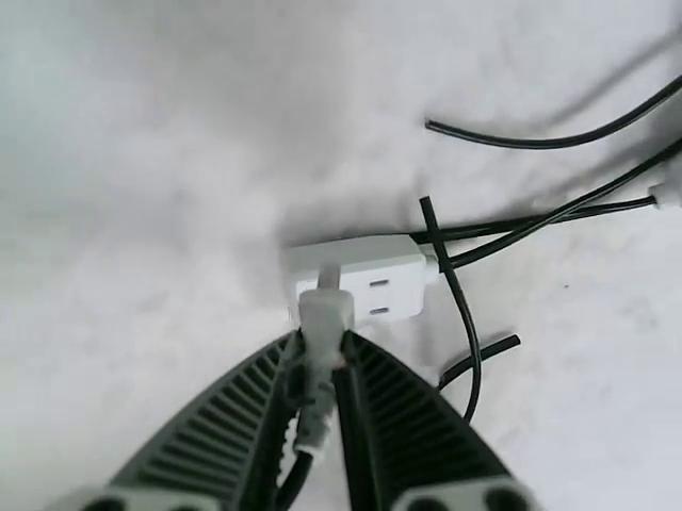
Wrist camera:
Prompt: Find the distance between the white two-prong plug at pixel (324, 315) and the camera. Roughly is fine.
Response: 12cm.

Prompt: Relative to the camera, is the spot at pixel (558, 272) nearer than the spot at pixel (390, 475)? Write 1 for yes and 0 for no.
Response: 0

Prompt: Tell me whether the spot at pixel (164, 466) is closer to the camera than the spot at pixel (359, 60). Write 1 for yes and 0 for no.
Response: 1

Prompt: Please report the distance between the lens and the white outlet socket at pixel (363, 279). Roughly is fine.
Response: 18cm.

Prompt: Tell me the distance between the white outlet socket at pixel (363, 279) and the white two-prong plug at pixel (324, 315). Roughly is fine.
Response: 5cm.

Prompt: How far is the spot at pixel (69, 306) from me, looking through this camera? Roughly is fine.
Response: 18cm.

